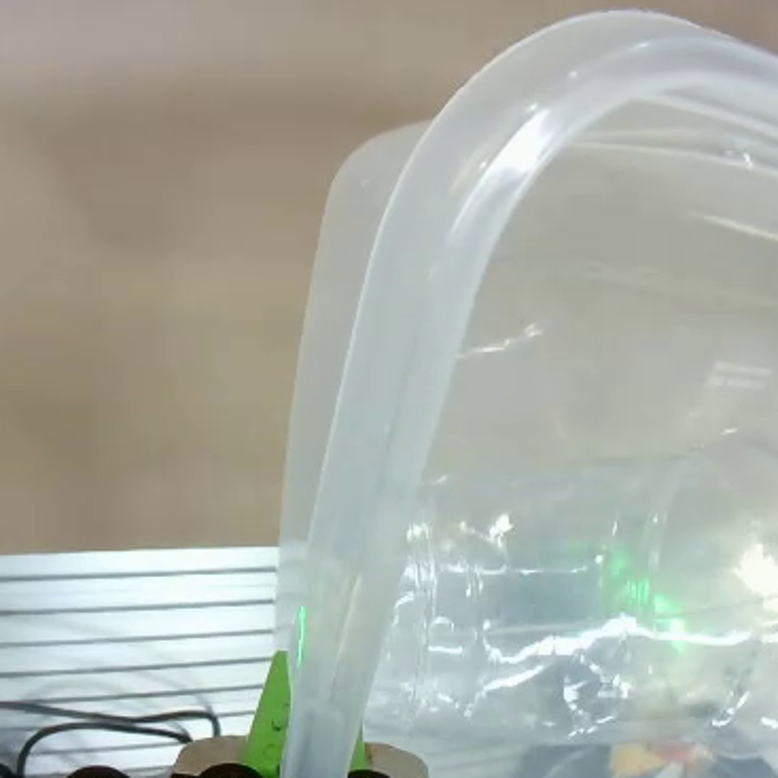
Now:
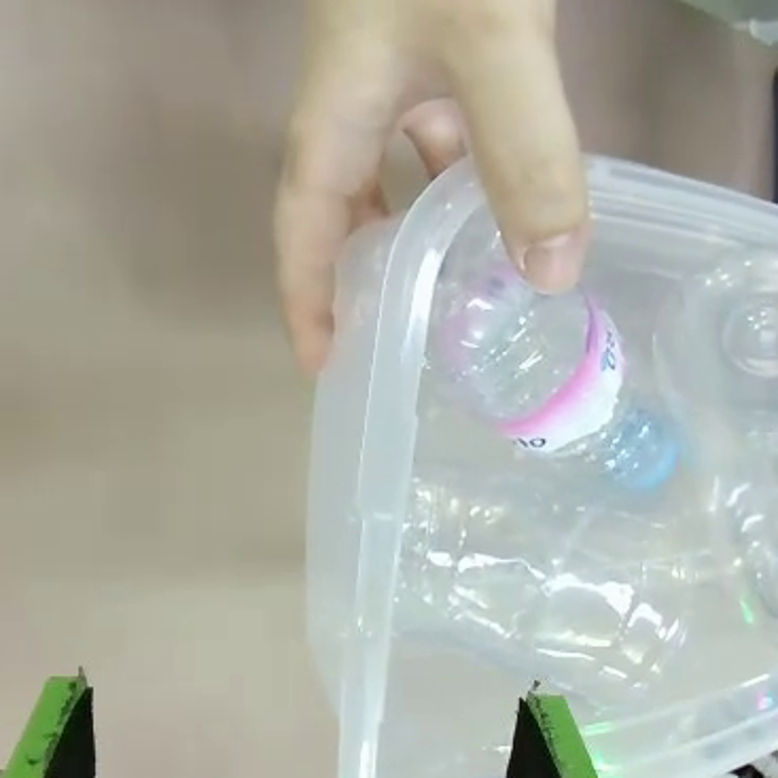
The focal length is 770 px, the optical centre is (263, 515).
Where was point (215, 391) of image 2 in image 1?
out of view
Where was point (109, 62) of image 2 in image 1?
out of view
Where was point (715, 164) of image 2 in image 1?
out of view
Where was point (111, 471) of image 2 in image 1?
out of view
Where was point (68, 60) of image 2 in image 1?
out of view
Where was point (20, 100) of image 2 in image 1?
out of view
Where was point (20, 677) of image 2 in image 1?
out of view
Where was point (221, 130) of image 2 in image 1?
out of view
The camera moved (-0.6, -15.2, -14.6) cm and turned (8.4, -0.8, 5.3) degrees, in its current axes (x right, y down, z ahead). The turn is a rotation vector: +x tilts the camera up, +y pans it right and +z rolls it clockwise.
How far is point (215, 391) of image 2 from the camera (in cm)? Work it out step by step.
In image 1: out of view, so can't triangulate
Estimated depth ≈ 39.9 cm
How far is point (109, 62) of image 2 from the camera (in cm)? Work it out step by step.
In image 1: out of view, so can't triangulate
Estimated depth ≈ 32.3 cm
